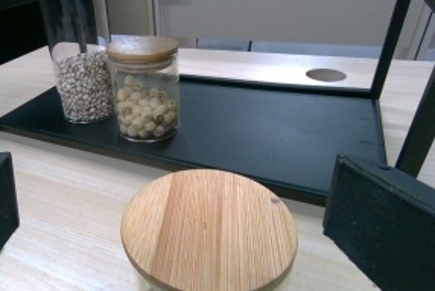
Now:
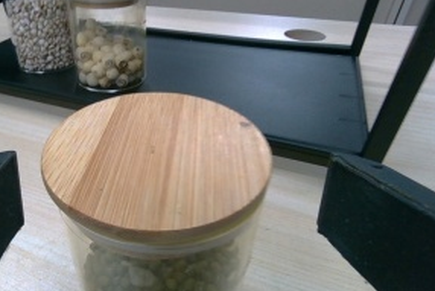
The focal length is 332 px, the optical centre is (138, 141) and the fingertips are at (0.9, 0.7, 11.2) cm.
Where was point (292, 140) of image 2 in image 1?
[317, 190]
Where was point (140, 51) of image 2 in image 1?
[174, 104]
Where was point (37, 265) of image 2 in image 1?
out of view
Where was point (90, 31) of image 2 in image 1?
[129, 87]
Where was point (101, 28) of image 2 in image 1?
[137, 83]
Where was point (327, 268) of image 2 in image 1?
out of view
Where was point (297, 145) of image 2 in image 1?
[321, 195]
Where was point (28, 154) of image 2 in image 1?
[81, 202]
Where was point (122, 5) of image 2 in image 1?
[158, 68]
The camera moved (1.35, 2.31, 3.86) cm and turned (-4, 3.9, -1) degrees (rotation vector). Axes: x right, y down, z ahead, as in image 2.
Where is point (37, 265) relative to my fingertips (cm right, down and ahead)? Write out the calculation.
In image 1: out of view, so can't triangulate
Depth by eye ≈ 18.5 cm
Right of the camera = (x − centre x) × depth ÷ focal length = (37 − 138) × 18.5 ÷ 332 = -5.6 cm
Down from the camera = (y − centre y) × depth ÷ focal length = (265 − 141) × 18.5 ÷ 332 = 6.9 cm
From the fingertips = (right, down, depth) − fingertips = (-5.6, 6.9, 18.5) − (0.9, 0.7, 11.2) = (-6.5, 6.2, 7.3) cm
Between the fingers? no
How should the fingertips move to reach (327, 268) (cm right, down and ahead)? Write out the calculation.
In image 1: out of view, so can't triangulate
Depth by eye ≈ 17.4 cm
Right of the camera = (x − centre x) × depth ÷ focal length = (327 − 138) × 17.4 ÷ 332 = 9.9 cm
Down from the camera = (y − centre y) × depth ÷ focal length = (268 − 141) × 17.4 ÷ 332 = 6.7 cm
From the fingertips = (right, down, depth) − fingertips = (9.9, 6.7, 17.4) − (0.9, 0.7, 11.2) = (9.0, 6.0, 6.2) cm
Between the fingers? no
